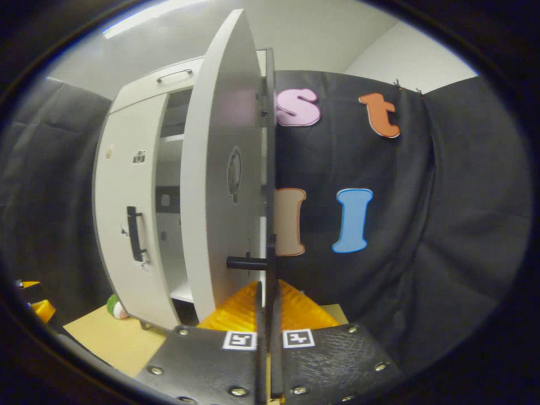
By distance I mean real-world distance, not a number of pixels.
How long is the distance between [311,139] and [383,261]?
0.68 m

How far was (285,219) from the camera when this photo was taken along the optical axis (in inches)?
27.40

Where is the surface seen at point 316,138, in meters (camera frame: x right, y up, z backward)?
(0.187, 0.290, -0.661)

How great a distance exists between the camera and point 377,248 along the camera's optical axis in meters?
0.67

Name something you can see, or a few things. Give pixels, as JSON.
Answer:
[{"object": "door", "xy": [222, 185]}, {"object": "black booth cloth", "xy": [437, 224]}]

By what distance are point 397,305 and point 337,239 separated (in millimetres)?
617

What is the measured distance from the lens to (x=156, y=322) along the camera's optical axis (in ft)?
0.97

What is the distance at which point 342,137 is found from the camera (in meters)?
0.65

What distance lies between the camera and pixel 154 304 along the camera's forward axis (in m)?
0.29

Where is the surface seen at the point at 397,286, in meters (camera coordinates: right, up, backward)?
(0.655, -0.475, -0.653)

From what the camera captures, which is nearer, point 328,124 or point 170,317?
point 170,317

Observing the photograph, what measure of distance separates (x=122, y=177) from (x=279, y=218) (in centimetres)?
55.5

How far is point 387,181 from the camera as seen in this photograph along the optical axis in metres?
0.64

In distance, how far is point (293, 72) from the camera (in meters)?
0.65

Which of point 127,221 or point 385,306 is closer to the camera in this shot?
point 127,221

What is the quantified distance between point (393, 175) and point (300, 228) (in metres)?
0.48

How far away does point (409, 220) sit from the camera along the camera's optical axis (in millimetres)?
623
